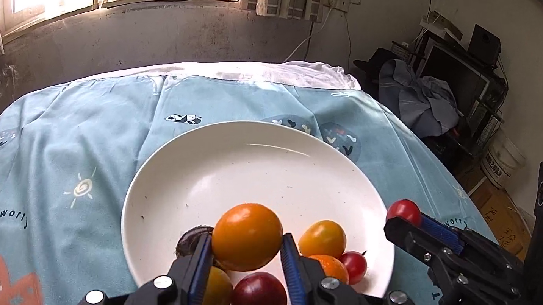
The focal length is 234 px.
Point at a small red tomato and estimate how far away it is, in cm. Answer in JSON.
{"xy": [353, 267], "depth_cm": 16.7}
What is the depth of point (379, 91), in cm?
89.3
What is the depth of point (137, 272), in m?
0.14
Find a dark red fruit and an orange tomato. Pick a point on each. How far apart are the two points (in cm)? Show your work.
Dark red fruit: at (258, 297), depth ≈ 13.7 cm
Orange tomato: at (247, 236), depth ≈ 10.8 cm
Difference across the image ≈ 5.0 cm
Depth difference = 13.7 − 10.8 = 2.9 cm
Distance = √(difference across the image² + depth difference²) = √(5.0² + 2.9²) = 5.8 cm
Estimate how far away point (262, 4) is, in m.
0.61
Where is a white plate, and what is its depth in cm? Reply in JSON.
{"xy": [246, 167], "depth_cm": 26.4}
